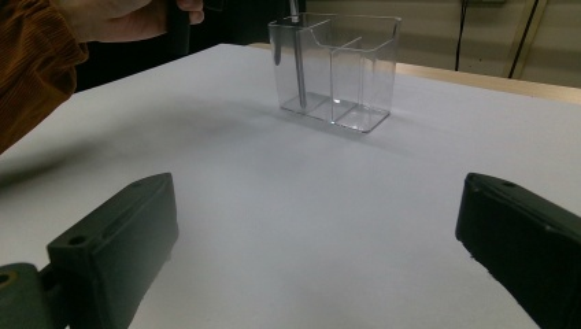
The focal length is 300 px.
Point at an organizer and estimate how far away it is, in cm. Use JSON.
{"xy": [335, 67], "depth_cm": 29.0}
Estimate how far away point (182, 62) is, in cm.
59.3
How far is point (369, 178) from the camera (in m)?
0.252
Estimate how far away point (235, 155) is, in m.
0.301
